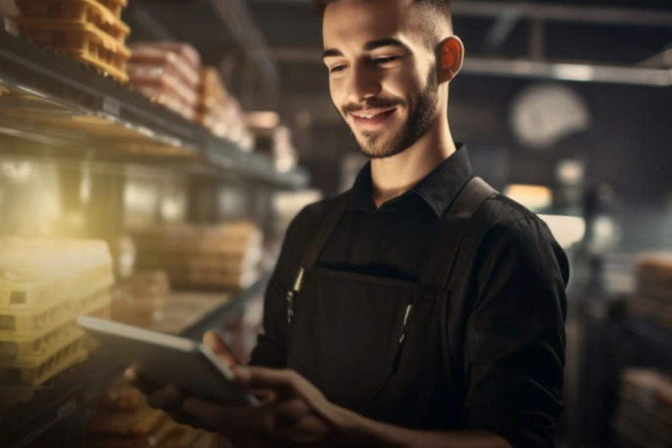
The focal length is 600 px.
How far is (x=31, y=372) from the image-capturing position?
1.26 metres

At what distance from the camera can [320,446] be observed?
99cm

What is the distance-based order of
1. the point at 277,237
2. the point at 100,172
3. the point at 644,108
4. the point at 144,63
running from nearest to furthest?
the point at 144,63 → the point at 100,172 → the point at 277,237 → the point at 644,108

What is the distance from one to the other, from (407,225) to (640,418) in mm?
3441

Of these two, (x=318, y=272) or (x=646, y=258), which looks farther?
(x=646, y=258)

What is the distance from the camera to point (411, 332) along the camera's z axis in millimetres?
1241

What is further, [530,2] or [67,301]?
[530,2]

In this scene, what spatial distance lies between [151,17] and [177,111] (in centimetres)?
269

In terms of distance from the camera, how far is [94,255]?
1612 millimetres

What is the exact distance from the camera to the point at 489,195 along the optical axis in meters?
1.35

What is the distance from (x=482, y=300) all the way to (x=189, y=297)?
195 centimetres

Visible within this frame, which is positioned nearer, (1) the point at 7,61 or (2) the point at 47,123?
(1) the point at 7,61

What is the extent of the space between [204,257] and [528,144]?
5368 millimetres

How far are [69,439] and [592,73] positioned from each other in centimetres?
503

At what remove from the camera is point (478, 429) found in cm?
113

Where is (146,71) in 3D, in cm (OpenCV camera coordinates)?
(-69, -56, 219)

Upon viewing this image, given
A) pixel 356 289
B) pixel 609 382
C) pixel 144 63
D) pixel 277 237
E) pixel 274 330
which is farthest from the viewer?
pixel 277 237

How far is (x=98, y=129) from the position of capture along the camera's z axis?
166 centimetres

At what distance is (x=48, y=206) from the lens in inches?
93.3

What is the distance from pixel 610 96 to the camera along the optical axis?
747cm

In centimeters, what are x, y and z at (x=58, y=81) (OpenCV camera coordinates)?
(-53, -27, 113)

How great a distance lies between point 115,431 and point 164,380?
3.12ft

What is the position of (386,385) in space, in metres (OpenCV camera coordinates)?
(0.11, 0.34, 1.25)
